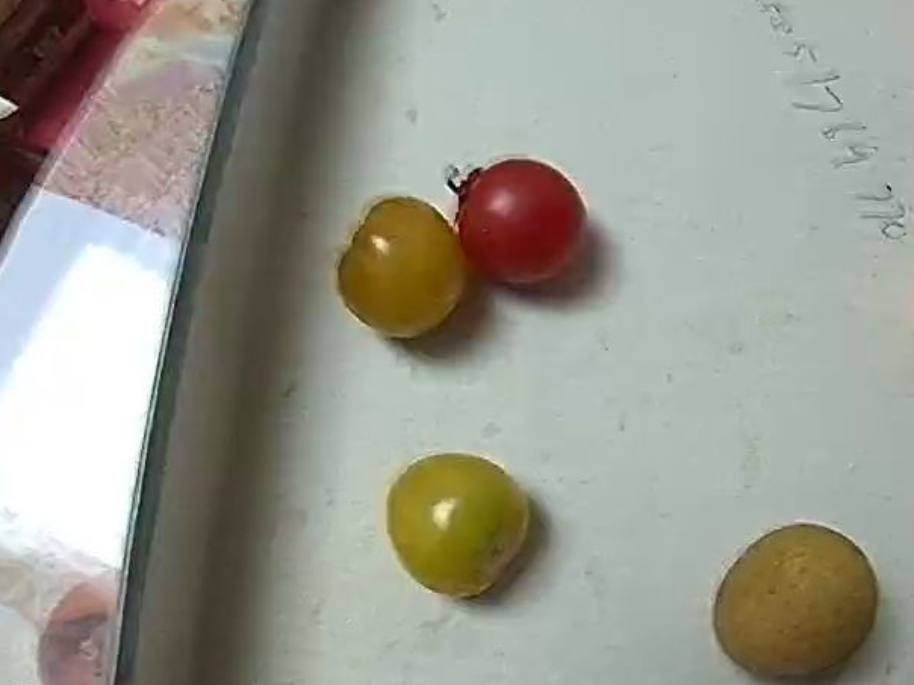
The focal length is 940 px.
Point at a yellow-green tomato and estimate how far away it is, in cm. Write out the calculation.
Location: (459, 519)
Opposite edges: (405, 470), (506, 571)
Size in the image = √((506 − 405)² + (571 − 470)²) = 143 px
True size ≈ 2.2 cm
Distance = focal length × true size ÷ size in the image = 940 × 2.2 ÷ 143 = 14.5 cm
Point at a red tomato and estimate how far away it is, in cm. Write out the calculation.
Location: (518, 212)
Opposite edges: (456, 224), (584, 219)
Size in the image = √((584 − 456)² + (224 − 219)²) = 128 px
True size ≈ 2.2 cm
Distance = focal length × true size ÷ size in the image = 940 × 2.2 ÷ 128 = 16.2 cm
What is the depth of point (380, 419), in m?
0.17
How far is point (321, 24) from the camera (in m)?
0.18
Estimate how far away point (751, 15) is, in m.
0.18
